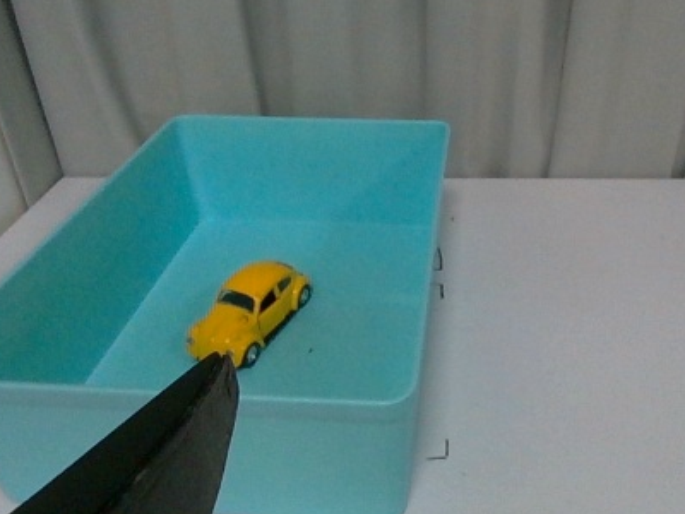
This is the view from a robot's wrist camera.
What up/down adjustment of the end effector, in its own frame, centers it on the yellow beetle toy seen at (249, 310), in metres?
It's 0.202 m down.

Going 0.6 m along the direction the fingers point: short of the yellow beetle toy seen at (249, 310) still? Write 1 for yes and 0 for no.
0

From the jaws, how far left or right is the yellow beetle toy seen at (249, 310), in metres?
That's 0.130 m left.

